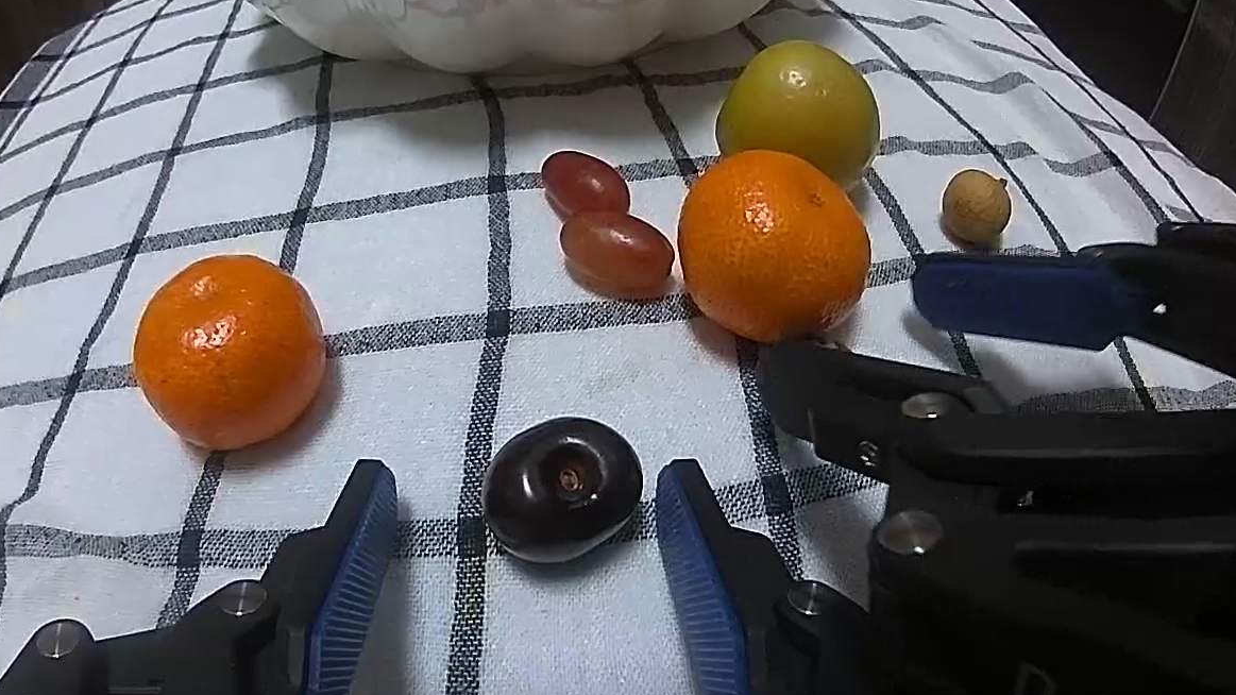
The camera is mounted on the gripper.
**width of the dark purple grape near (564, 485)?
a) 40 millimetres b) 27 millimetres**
b) 27 millimetres

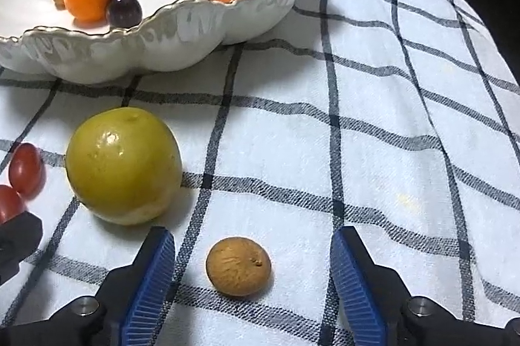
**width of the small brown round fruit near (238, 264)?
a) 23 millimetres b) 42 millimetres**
a) 23 millimetres

